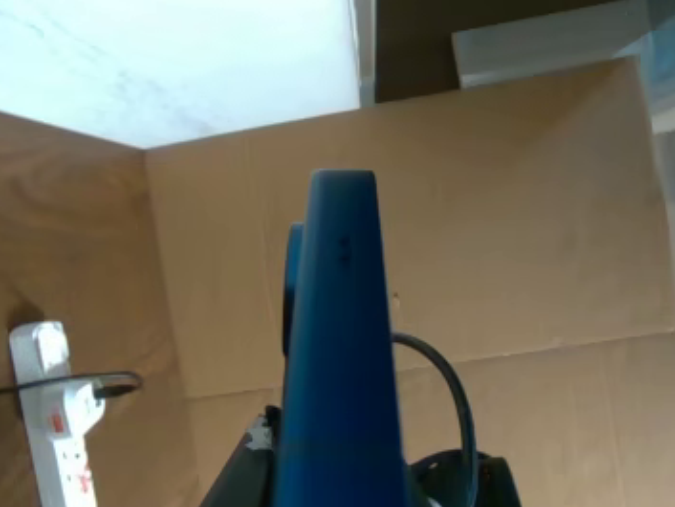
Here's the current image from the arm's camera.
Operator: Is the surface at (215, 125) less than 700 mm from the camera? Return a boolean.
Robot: false
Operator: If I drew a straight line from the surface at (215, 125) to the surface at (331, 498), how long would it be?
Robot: My estimate is 857 mm.
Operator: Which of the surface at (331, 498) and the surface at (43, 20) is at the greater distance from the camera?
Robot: the surface at (43, 20)
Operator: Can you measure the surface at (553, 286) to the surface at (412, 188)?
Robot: About 257 mm, straight-line.
